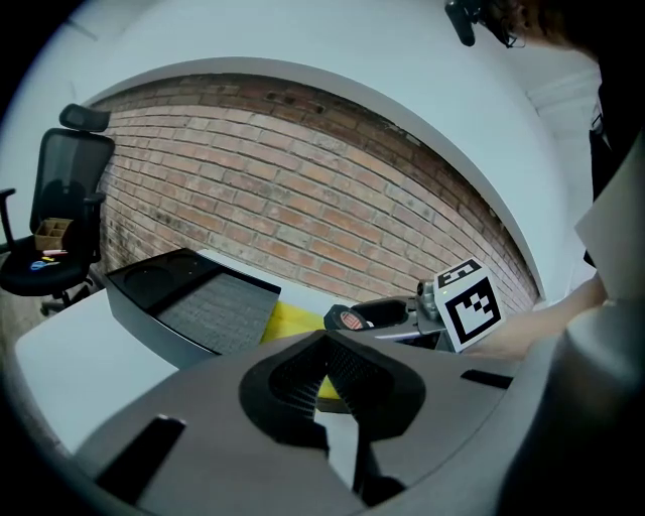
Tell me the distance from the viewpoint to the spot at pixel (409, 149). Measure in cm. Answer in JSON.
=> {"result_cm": 46.9}
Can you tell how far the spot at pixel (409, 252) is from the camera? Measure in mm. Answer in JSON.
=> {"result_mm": 567}
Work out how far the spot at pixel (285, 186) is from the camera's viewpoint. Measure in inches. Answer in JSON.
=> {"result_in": 18.8}
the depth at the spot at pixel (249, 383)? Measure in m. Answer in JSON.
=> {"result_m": 0.045}
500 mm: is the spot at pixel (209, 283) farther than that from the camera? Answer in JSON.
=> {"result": false}
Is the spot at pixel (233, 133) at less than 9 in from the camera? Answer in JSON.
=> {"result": false}
